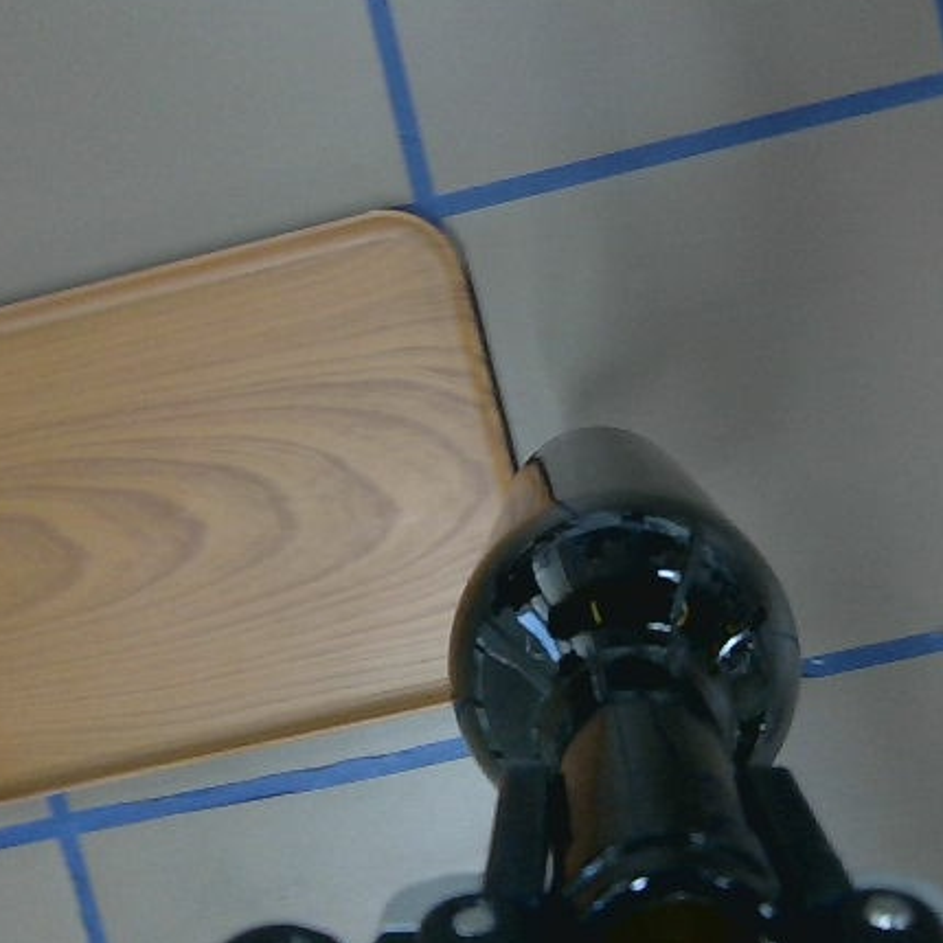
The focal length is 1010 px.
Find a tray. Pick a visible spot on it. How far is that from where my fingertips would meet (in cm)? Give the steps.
Where the fingertips would meet: pixel (645, 830), depth: about 16.0 cm
Tray: pixel (178, 505), depth: about 46.8 cm
Forward = object depth - fingertip depth = 46.8 - 16.0 = 30.8 cm
Right of the fingertips: about -19.3 cm
Down from the fingertips: about -3.8 cm
Straight-line distance = sqrt(forward^2 + right^2 + down^2) = sqrt(30.8^2 + (-19.3)^2 + (-3.8)^2) = 36.5 cm
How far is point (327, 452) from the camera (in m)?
0.463
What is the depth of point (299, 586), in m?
0.468
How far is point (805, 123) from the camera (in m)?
0.446
